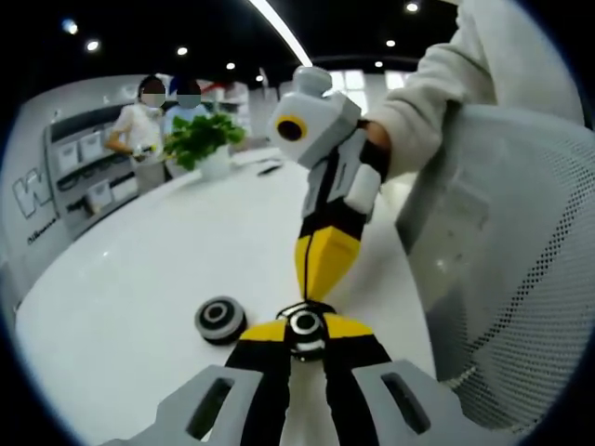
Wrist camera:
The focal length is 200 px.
[request] Looking at this photo, what's the depth of the potted plant @ (201, 140)?
A) 638 mm
B) 1016 mm
[reply] A) 638 mm
[request] Nearer to camera: the spot at pixel (187, 251), or the spot at pixel (147, 279)?
A) the spot at pixel (147, 279)
B) the spot at pixel (187, 251)
[reply] A) the spot at pixel (147, 279)
[request] Does the camera see the spot at pixel (157, 325) from a shorter distance than the spot at pixel (227, 96)?
A) Yes
B) No
[reply] A) Yes
[request] Tell me how far into the scene the spot at pixel (150, 197) sits, measured from the camera.
A) 466 mm
B) 754 mm
C) 287 mm
[reply] B) 754 mm
